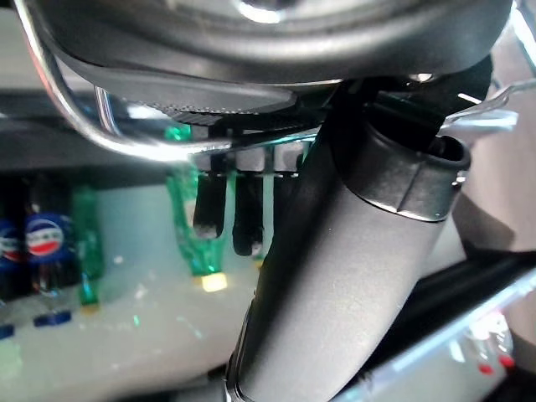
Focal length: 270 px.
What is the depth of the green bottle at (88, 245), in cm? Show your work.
Physical span ≈ 22.3 cm
Edges: (84, 186), (94, 310)
Span in pixels = √((94 − 84)² + (310 − 186)²) = 124 px
Distance from the camera = focal length × physical span / span in pixels = 270 × 22.3 / 124 = 48.6 cm
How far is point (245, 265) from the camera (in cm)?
62.3
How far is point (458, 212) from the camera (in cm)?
109.0
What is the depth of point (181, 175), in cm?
55.1
